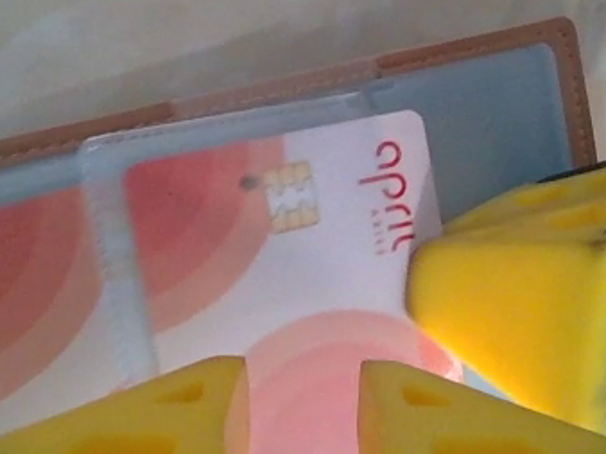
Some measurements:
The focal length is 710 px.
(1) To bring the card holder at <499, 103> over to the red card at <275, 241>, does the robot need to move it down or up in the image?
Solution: down
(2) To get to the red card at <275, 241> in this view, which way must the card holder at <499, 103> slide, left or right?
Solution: left
